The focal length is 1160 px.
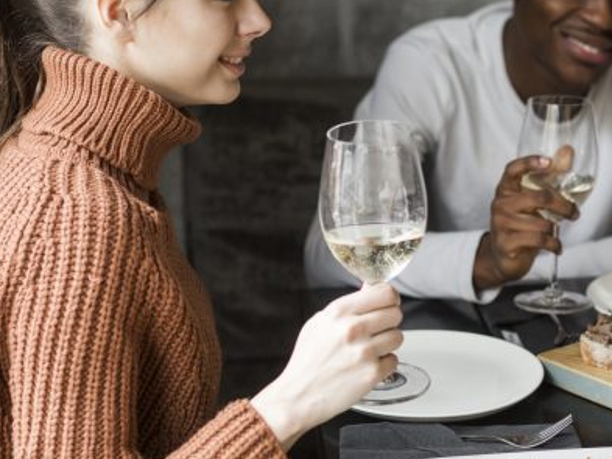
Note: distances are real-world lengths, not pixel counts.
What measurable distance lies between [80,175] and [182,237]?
1.81m

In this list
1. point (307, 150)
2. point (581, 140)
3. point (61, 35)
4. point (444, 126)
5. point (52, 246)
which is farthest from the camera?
point (307, 150)

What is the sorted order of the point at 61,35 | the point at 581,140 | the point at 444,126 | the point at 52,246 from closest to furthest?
the point at 52,246 < the point at 61,35 < the point at 581,140 < the point at 444,126

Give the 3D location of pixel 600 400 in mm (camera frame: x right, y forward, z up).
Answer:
(348, 1367, -202)

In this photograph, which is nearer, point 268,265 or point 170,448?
point 170,448

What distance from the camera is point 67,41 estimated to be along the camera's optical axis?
127 cm

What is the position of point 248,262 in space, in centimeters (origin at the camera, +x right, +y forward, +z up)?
(-15, 295, -8)

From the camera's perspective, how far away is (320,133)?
288cm

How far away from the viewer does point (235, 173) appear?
114 inches

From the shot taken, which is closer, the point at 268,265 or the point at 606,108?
the point at 606,108

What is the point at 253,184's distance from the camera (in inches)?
114

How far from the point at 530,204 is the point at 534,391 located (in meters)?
0.41

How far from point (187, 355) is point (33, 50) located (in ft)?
1.34

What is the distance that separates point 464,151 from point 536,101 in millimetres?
704

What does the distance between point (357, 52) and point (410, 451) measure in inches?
72.2

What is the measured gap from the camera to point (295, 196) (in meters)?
2.91

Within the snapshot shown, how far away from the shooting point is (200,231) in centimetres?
291

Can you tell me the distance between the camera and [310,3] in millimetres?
2860

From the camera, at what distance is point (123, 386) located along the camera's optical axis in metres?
1.04

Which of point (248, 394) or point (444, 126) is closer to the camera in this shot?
point (444, 126)

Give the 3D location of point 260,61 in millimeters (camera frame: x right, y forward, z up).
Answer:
(-112, 2873, 417)

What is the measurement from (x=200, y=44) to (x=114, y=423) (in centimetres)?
43

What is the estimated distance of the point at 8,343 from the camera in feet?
3.49
